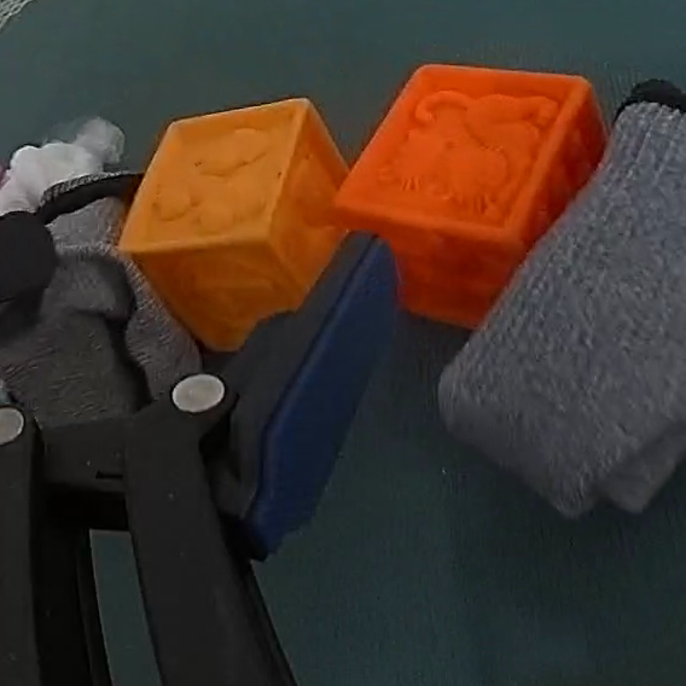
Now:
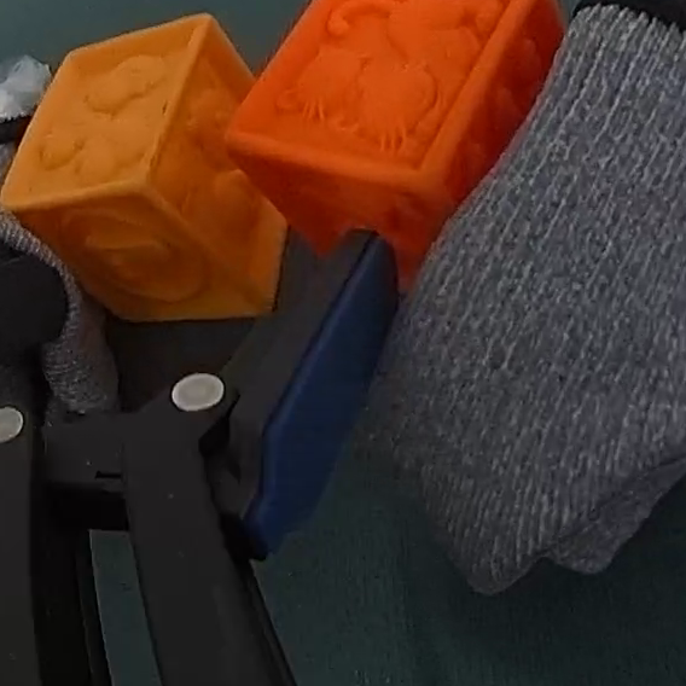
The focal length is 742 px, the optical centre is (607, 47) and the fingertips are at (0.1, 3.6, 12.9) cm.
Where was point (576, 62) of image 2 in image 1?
[630, 140]
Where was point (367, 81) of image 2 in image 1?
[453, 160]
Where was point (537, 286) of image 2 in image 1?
[609, 287]
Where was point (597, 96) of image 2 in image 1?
[647, 162]
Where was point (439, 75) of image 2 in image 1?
[511, 157]
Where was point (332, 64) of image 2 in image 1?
[422, 146]
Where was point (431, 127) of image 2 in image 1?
[509, 197]
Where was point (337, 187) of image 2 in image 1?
[432, 241]
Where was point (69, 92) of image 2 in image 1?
[177, 156]
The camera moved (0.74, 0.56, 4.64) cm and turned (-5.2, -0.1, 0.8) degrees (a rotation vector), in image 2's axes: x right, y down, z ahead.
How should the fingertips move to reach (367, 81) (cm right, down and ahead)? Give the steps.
Match in image 1: (453, 160)
Lens distortion: small
Corrected for the turn = (453, 160) rotated by (5.2, 0.1, -0.8) degrees = (457, 94)
Parallax in x = 457 - 367 = 90 px
Pixels from centre = 457 - 607 = -150 px
Depth = (focal length * move right - pixels from centre * move ahead) / parallax = (742 * 0.74 - (-150) * 4.64) / 90 = (549.08 - (-696)) / 90 = 1245.08 / 90 = 13.8 cm
Right of the camera: about -4.6 cm
Down from the camera: about 0.7 cm
Offset = (right, down, depth) - fingertips = (-4.6, 0.7, 13.8) - (0.1, 3.6, 12.9) = (-4.7, -2.9, 0.9) cm
Between the fingers? no
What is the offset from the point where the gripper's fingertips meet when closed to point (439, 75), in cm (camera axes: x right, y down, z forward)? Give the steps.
Match in image 1: (511, 157)
Lens distortion: small
Corrected for the turn = (511, 157) rotated by (5.2, 0.1, -0.8) degrees = (514, 90)
Parallax in x = 514 - 439 = 75 px
Pixels from centre = 514 - 607 = -93 px
Depth = (focal length * move right - pixels from centre * move ahead) / parallax = (742 * 0.74 - (-93) * 4.64) / 75 = (549.08 - (-431.52)) / 75 = 980.6 / 75 = 13.1 cm
Right of the camera = (x - centre x) * depth / focal length = (439 - 607) * 13.1 / 742 = -3.0 cm
Down from the camera = (y - centre y) * depth / focal length = (75 - 47) * 13.1 / 742 = 0.5 cm
Offset = (right, down, depth) - fingertips = (-3.0, 0.5, 13.1) - (0.1, 3.6, 12.9) = (-3.1, -3.1, 0.2) cm
Between the fingers? no
